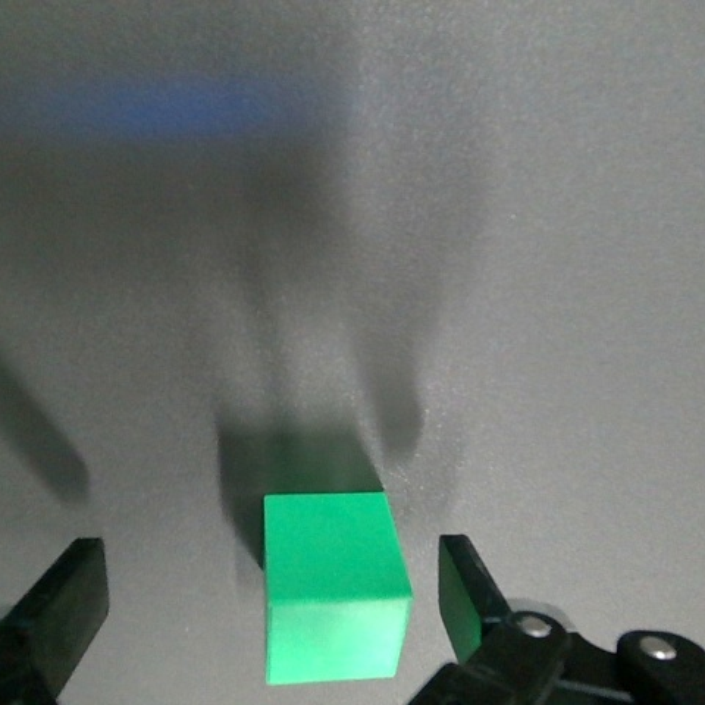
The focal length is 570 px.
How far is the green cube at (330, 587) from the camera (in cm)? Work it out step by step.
Real span ~ 3.5 cm
Endpoints: (266, 589), (410, 586)
Span in the image = sqrt((410 - 266)**2 + (589 - 586)**2) = 144 px
Distance from the camera = focal length * real span / span in the image = 570 * 3.5 / 144 = 13.9 cm
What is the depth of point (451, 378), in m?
0.14
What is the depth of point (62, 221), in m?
0.11
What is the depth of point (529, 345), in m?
0.14
